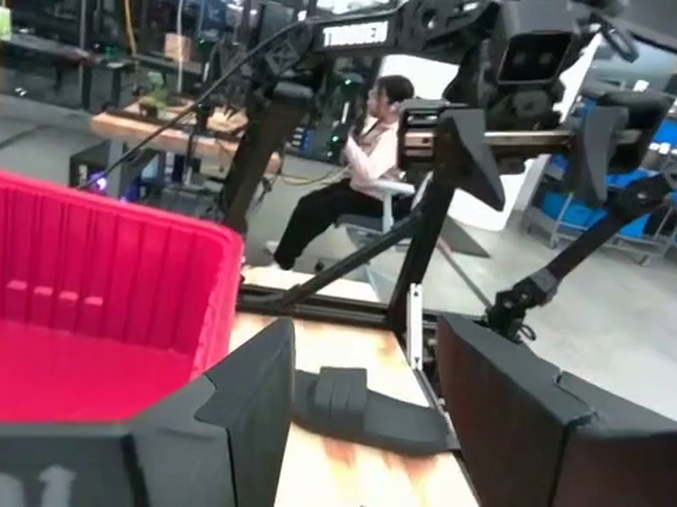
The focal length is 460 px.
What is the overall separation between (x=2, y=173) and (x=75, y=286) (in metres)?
0.165

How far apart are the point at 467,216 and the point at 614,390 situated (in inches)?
107.86

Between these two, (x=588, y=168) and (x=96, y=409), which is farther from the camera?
(x=96, y=409)

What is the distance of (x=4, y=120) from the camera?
13.196 ft

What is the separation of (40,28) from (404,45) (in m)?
4.643

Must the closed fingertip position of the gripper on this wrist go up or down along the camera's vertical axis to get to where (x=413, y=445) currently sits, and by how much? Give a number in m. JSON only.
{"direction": "down", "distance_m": 0.230}

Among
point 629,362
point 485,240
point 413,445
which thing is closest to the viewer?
point 413,445

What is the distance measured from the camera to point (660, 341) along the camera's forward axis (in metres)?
3.660

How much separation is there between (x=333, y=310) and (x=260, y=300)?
0.469 feet

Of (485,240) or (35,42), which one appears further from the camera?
(485,240)

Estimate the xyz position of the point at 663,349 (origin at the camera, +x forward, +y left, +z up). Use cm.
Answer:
(349.5, -247.9, -73.8)

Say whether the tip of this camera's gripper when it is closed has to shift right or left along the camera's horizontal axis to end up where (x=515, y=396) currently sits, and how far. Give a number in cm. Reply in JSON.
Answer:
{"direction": "right", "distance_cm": 1.9}

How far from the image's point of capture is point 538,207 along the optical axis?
5.368 meters

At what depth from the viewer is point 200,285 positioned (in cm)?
63.1

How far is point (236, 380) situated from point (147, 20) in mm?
4330

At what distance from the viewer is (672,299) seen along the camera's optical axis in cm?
476.1

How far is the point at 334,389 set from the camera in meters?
0.607

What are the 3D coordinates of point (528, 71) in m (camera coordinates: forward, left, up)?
(0.340, -0.140, 0.135)

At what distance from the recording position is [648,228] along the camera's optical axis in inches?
224.09

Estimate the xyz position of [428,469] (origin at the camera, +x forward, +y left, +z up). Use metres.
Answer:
(0.588, -0.116, -0.281)

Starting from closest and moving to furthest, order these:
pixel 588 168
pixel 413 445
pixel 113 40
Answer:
pixel 588 168
pixel 413 445
pixel 113 40

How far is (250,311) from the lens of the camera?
814mm

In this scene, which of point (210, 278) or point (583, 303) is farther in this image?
point (583, 303)

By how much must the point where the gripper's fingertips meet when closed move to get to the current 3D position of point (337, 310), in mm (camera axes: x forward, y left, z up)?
(766, 10, -90)

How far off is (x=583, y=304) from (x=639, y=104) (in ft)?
13.453

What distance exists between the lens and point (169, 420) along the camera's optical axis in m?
0.060

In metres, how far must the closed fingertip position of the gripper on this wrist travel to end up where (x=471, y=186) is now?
0.244
